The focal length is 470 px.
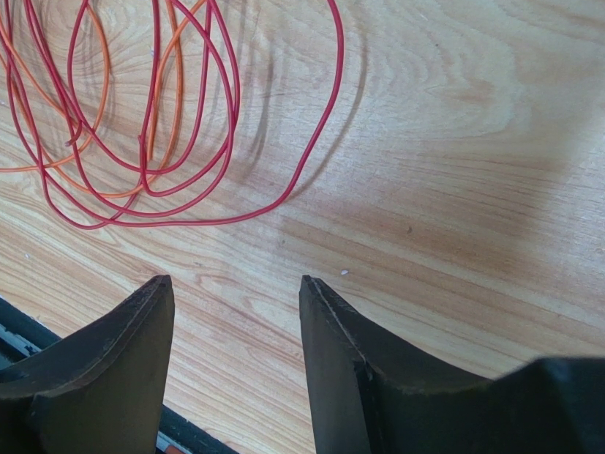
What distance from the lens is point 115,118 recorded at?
0.20 metres

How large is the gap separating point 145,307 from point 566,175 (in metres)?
0.12

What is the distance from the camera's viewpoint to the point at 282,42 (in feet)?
0.54

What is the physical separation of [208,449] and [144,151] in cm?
15.3

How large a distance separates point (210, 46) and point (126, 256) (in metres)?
0.11

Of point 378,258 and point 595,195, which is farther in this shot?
point 378,258

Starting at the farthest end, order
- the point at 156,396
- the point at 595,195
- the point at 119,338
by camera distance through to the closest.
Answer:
the point at 595,195 → the point at 156,396 → the point at 119,338

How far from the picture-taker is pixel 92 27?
0.638ft

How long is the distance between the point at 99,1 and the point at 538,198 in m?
0.18

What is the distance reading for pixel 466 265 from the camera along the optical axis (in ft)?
0.51

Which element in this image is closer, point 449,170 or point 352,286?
point 449,170

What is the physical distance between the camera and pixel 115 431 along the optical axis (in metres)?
0.08

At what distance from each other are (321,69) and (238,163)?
4.6cm

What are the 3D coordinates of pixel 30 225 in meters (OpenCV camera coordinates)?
(-0.148, -0.001, 0.239)

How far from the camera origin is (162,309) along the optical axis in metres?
0.12

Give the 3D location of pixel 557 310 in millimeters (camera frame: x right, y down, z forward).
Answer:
(74, 24, 149)

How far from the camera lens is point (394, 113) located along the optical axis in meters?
0.15

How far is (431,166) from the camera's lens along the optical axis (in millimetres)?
154

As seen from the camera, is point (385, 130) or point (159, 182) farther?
point (159, 182)

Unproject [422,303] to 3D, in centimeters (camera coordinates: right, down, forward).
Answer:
(3.9, 2.6, 16.4)

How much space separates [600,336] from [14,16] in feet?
0.88

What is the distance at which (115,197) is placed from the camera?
0.20 metres

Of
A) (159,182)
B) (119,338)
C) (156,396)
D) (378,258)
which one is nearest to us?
(119,338)
